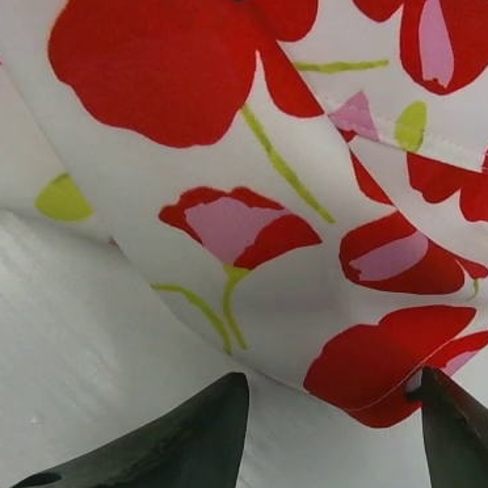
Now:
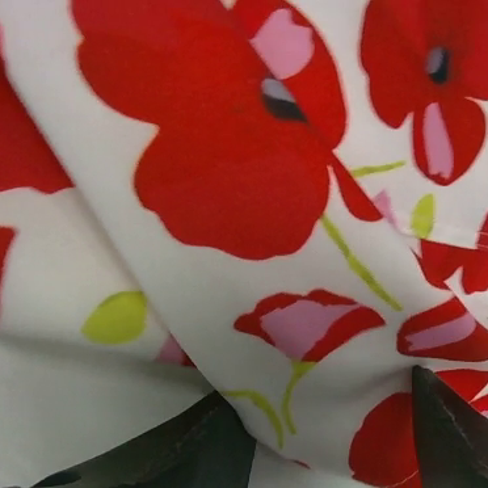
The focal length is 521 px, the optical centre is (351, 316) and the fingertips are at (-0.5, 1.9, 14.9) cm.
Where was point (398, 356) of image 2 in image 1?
[349, 284]
